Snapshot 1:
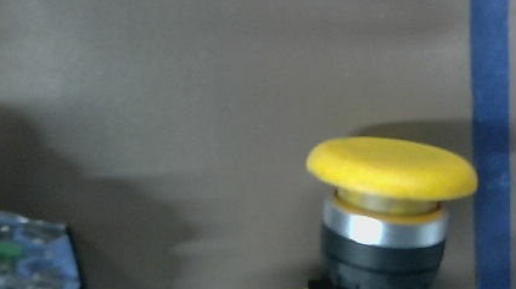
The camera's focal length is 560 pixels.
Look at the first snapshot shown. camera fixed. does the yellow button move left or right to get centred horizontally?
left

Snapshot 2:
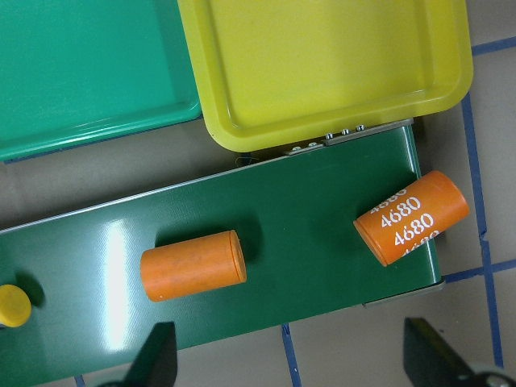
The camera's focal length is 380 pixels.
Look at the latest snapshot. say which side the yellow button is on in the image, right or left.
left

